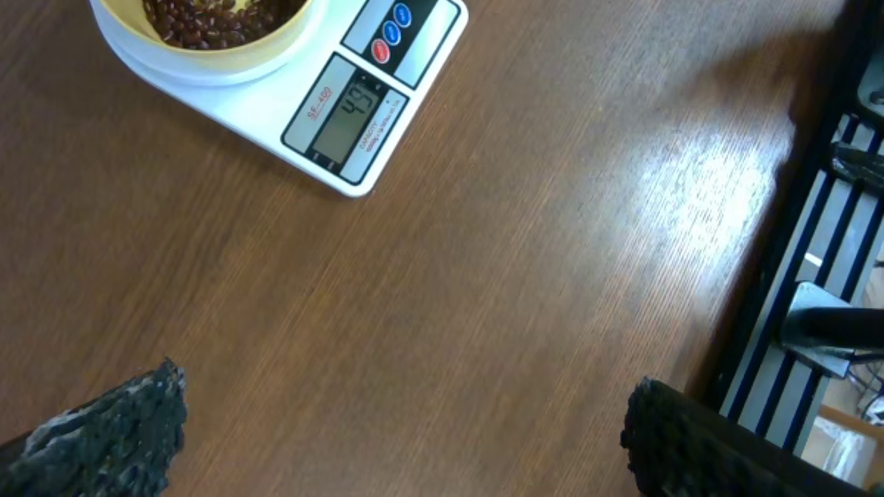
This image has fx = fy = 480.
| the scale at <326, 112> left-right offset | 5.4 cm left. |
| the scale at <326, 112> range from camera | 29.7 cm. |
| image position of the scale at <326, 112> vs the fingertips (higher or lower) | Higher. |
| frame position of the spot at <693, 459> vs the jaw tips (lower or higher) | Lower. |
